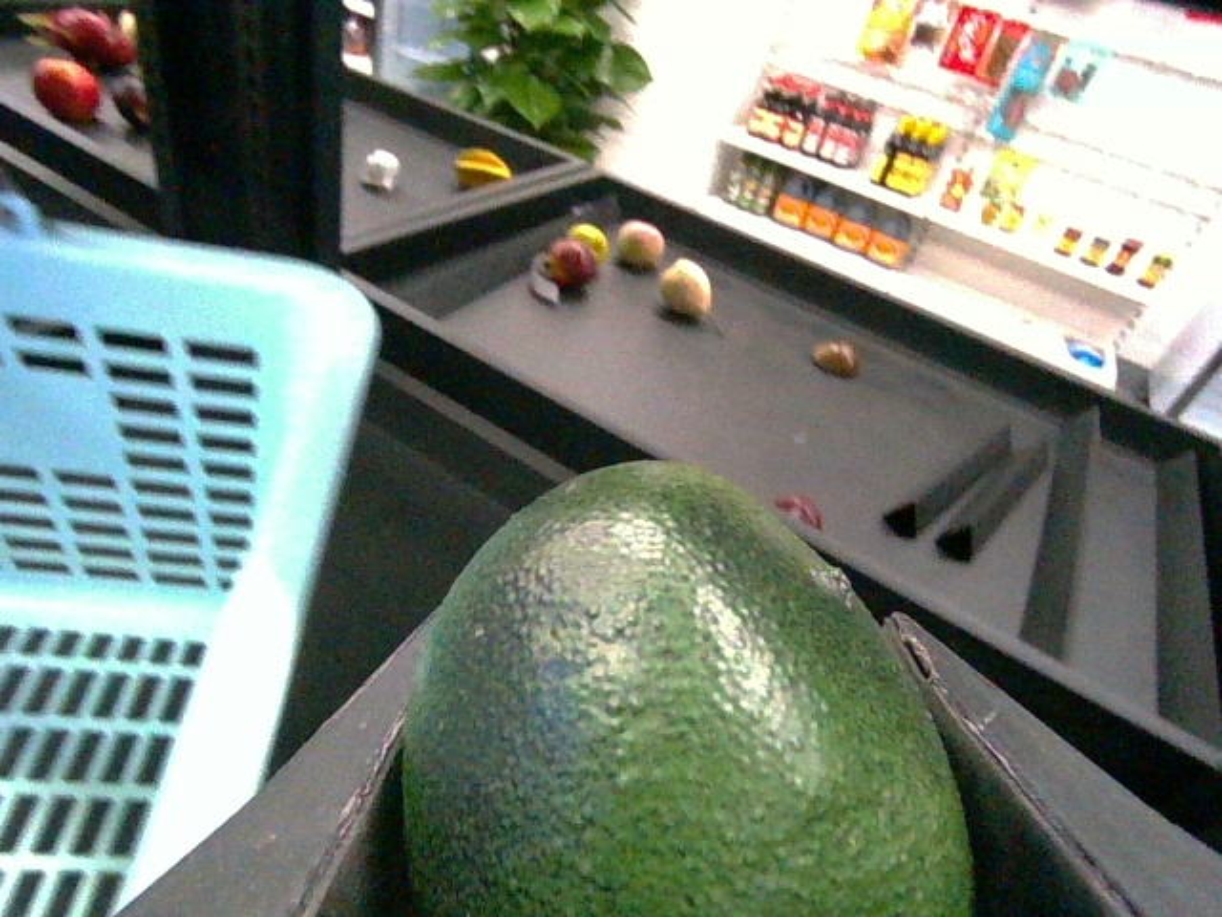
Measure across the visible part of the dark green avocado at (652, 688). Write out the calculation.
Actual size ≈ 5.0 cm
Opposite edges: (415, 688), (919, 688)
Size in the image = 919 - 415 = 504 px
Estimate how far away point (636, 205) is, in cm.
153.4
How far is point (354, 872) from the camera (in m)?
0.061
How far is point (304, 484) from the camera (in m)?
0.239
